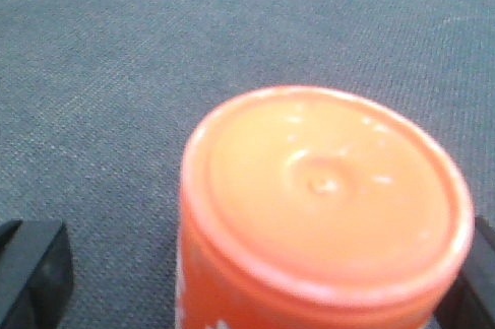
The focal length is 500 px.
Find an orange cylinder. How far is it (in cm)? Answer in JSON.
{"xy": [326, 227], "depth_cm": 7.3}
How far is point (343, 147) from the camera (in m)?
0.09
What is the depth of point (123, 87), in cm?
19.2
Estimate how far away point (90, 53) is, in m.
0.21
